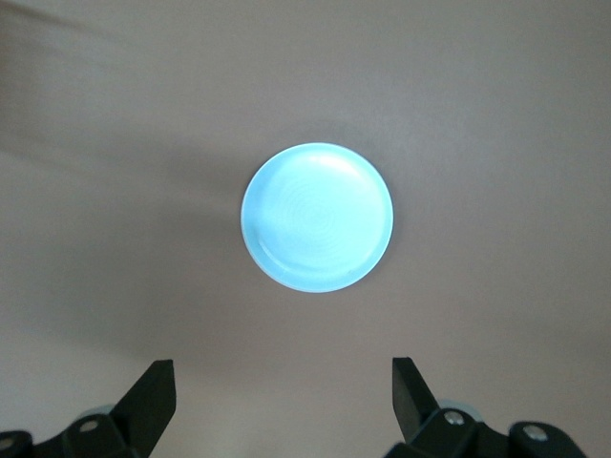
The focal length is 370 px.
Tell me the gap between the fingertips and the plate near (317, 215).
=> 31.3 cm
